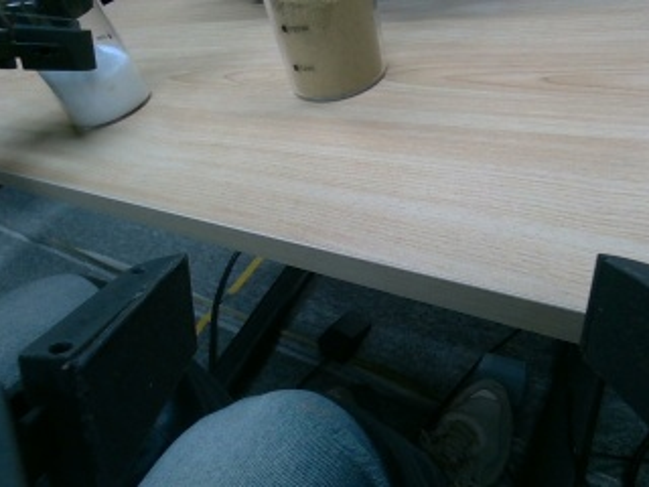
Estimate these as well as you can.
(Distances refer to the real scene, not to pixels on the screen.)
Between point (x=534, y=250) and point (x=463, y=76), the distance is 113 millimetres.
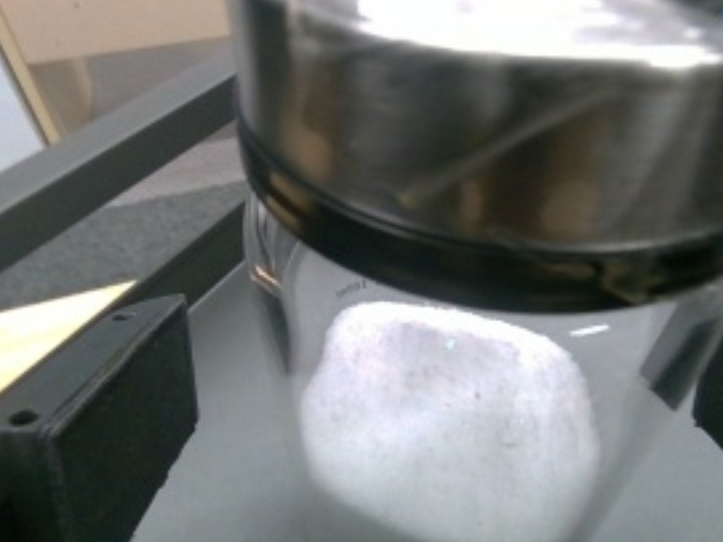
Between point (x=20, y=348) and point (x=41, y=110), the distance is 1190 millimetres.
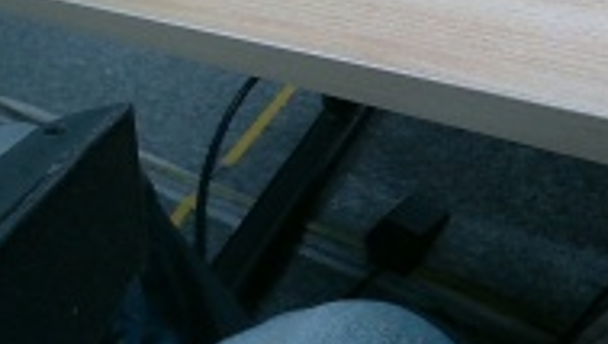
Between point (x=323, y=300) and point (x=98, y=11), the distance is 539 millimetres.
